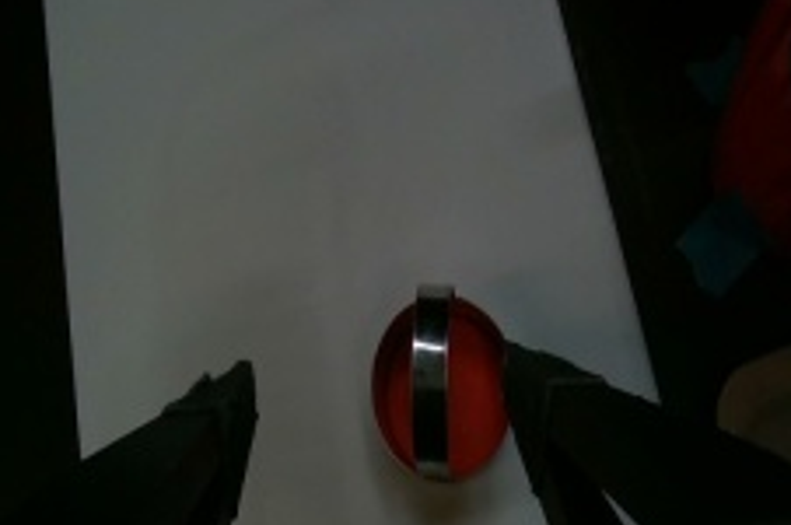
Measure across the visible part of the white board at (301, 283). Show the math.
Physical size ≈ 26.9 cm
Edge pixels: (71, 331), (610, 221)
Size in the image = sqrt((610 - 71)^2 + (331 - 221)^2) = 550 px
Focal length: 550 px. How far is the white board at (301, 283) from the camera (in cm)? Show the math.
Depth = focal length * physical size / size in the image = 550 * 26.9 / 550 = 26.9 cm
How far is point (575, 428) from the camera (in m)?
0.11
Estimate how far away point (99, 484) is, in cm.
8.6
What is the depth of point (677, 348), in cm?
22.2
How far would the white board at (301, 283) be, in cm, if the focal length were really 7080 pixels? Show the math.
Depth = focal length * physical size / size in the image = 7080 * 26.9 / 550 = 346.3 cm
